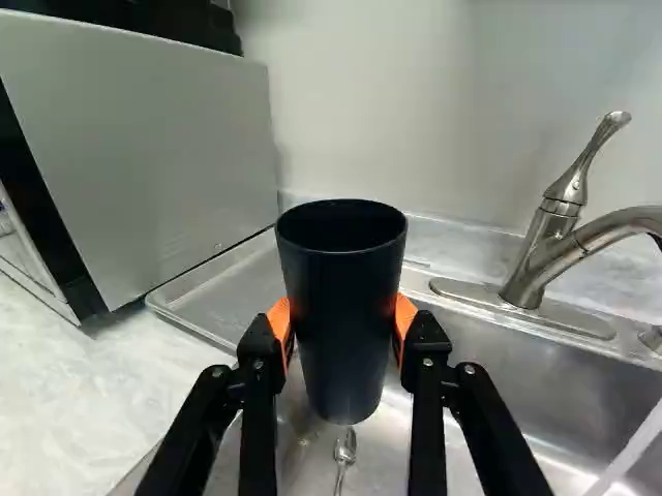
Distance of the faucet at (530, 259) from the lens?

I'd say 33.8 cm.

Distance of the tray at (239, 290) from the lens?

I'd say 39.8 cm.

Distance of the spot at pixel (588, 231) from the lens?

I'd say 25.6 cm.

